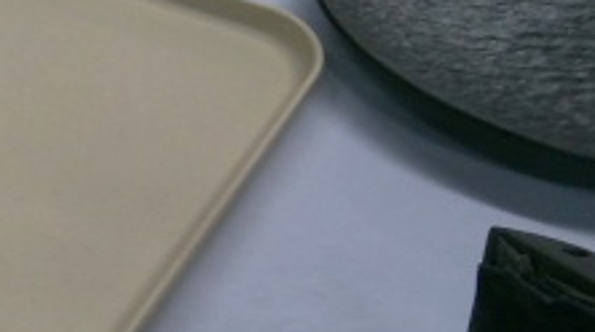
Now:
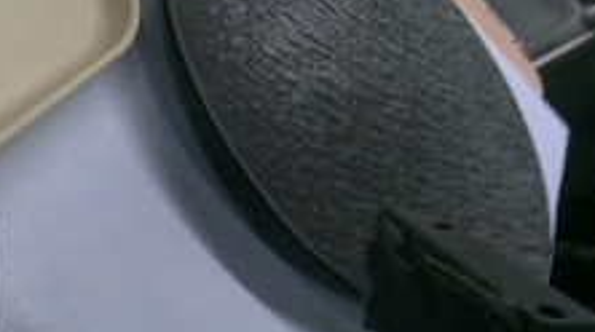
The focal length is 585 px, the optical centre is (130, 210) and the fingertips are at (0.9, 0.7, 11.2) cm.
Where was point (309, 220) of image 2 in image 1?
[559, 131]
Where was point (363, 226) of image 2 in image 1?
out of view
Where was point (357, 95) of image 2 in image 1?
[571, 17]
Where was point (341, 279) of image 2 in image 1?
out of view
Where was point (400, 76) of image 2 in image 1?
out of view
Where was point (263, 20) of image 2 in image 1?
[434, 3]
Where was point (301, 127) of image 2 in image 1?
[516, 67]
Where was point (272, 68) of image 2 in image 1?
[461, 34]
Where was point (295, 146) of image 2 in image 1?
[517, 83]
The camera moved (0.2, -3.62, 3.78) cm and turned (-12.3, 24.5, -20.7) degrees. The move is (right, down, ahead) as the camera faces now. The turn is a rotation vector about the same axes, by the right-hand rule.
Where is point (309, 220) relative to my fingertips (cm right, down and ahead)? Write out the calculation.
Match in image 1: (559, 131)
Lens distortion: small
Without the rotation = (559, 131) rotated by (12.3, -24.5, 20.7) degrees = (281, 120)
Parallax in y = 120 - 220 = -100 px
Pixels from centre = 120 - 210 = -90 px
Depth = (focal length * move down - pixels from centre * move ahead) / parallax = (585 * (-3.62) - (-90) * 3.78) / (-100) = (-2117.7 - (-340.2)) / (-100) = -1777.5 / (-100) = 17.8 cm
Right of the camera = (x - centre x) * depth / focal length = (309 - 130) * 17.8 / 585 = 5.4 cm
Down from the camera = (y - centre y) * depth / focal length = (220 - 210) * 17.8 / 585 = 0.3 cm
Offset = (right, down, depth) - fingertips = (5.4, 0.3, 17.8) - (0.9, 0.7, 11.2) = (4.5, -0.4, 6.6) cm
If I closed now, would that point be between the fingertips? no
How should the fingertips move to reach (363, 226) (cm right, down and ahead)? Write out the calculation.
Match in image 1: out of view, so can't triangulate
Estimated depth ≈ 20.5 cm
Right of the camera = (x - centre x) * depth / focal length = (363 - 130) * 20.5 / 585 = 8.2 cm
Down from the camera = (y - centre y) * depth / focal length = (226 - 210) * 20.5 / 585 = 0.6 cm
Offset = (right, down, depth) - fingertips = (8.2, 0.6, 20.5) - (0.9, 0.7, 11.2) = (7.3, -0.1, 9.3) cm
If I closed now, would that point be between the fingertips? no
